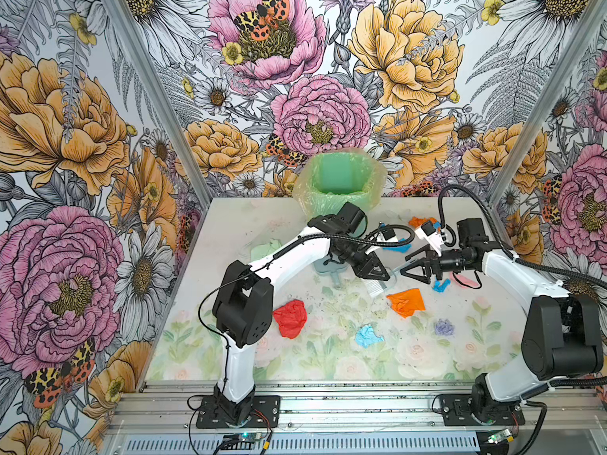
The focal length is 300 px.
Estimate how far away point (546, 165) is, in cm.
97.1
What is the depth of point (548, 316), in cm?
46.1
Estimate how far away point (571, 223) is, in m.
0.873
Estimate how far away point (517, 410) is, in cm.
75.5
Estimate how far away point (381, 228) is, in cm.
75.3
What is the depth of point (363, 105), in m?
0.963
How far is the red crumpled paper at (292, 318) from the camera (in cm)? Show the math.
Physical span ~ 9.6 cm
Edges: (286, 303), (298, 333)
Apparent span = sqrt((298 - 286)**2 + (333 - 303)**2) = 32 px
Distance from the camera = focal length * physical span / apparent span = 300 * 9.6 / 32 = 90.0 cm
